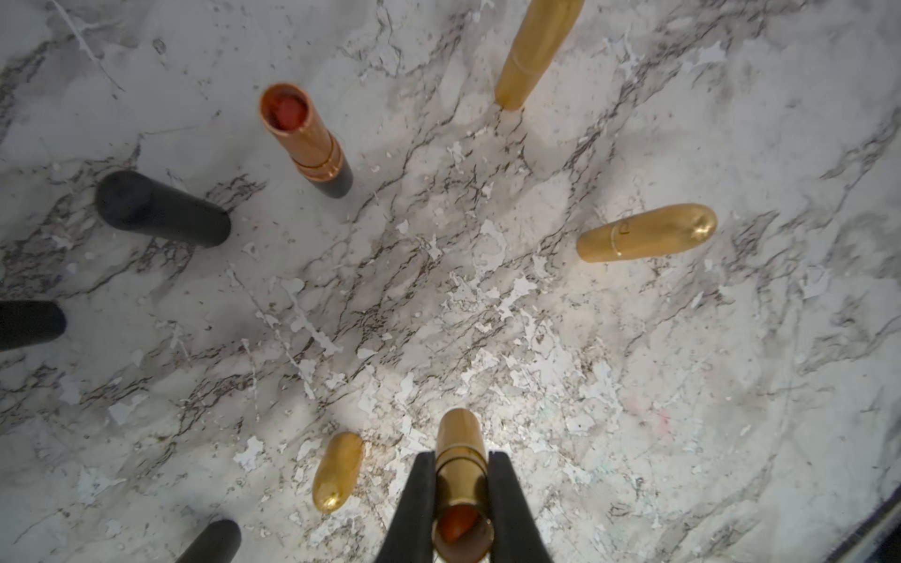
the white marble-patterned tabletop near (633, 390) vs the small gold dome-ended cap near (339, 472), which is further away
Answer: It's the white marble-patterned tabletop.
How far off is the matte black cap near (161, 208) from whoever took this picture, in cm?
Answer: Somewhere near 11.3 centimeters.
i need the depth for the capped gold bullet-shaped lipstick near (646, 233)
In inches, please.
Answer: Roughly 5.2 inches.
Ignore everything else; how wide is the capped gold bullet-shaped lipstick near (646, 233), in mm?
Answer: Best guess: 18 millimeters.
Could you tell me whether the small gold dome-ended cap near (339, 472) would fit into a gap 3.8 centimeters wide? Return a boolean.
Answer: True
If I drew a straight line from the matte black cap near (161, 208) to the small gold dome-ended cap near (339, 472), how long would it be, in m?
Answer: Approximately 0.118 meters.
